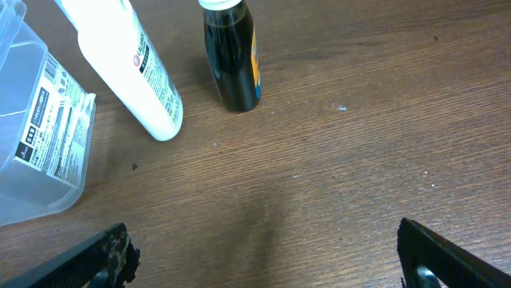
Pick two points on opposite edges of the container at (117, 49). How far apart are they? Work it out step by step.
Physical size ~ 3.8 cm
Opposite edges: (100, 76), (153, 47)
Size in pixels = sqrt((153 - 100)**2 + (76 - 47)**2) = 60 px
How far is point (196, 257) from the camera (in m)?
0.176
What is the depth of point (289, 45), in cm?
26.2
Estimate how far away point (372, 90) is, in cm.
22.4
